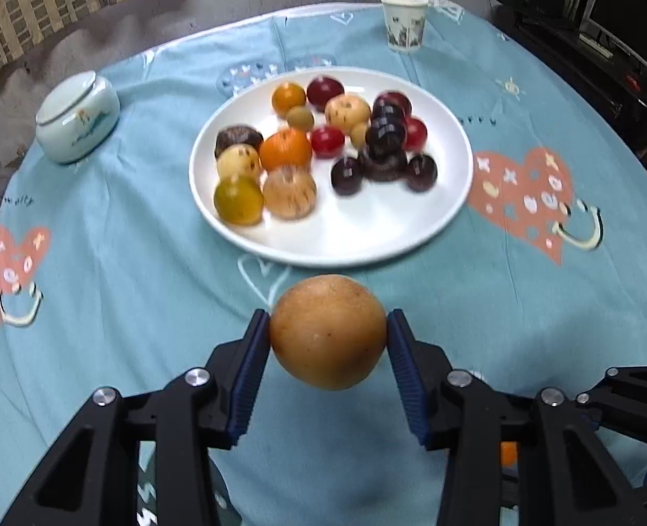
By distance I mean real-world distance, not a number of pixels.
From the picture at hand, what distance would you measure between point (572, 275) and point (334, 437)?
0.240 m

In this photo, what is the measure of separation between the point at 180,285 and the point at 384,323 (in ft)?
0.602

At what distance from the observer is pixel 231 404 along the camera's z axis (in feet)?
0.245

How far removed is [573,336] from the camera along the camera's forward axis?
204mm

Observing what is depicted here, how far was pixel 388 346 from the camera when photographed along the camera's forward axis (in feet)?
0.392

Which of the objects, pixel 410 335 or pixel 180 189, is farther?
pixel 180 189

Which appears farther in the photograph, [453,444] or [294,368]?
[294,368]

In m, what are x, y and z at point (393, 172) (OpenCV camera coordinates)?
(0.058, -0.074, 0.257)

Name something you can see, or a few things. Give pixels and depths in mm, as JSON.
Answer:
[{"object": "paper cup", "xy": [404, 23], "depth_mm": 354}, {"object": "light blue patterned cloth", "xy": [117, 268], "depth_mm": 250}, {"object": "white lidded ceramic jar", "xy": [77, 118], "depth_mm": 285}, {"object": "white plate", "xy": [379, 236], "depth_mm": 248}, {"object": "round tan-brown fruit", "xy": [327, 332], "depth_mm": 109}]

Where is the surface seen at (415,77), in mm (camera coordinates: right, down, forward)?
(121, -241, 360)

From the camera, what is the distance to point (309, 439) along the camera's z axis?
7.44 inches

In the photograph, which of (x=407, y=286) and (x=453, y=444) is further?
(x=407, y=286)

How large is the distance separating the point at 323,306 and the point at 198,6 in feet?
3.535

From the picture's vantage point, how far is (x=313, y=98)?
30.4 cm

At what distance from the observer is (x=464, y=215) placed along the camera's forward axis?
25.9 centimetres

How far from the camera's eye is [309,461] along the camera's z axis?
18.2 centimetres

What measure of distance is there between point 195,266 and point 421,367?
0.678 ft

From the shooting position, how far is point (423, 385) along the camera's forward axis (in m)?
0.080
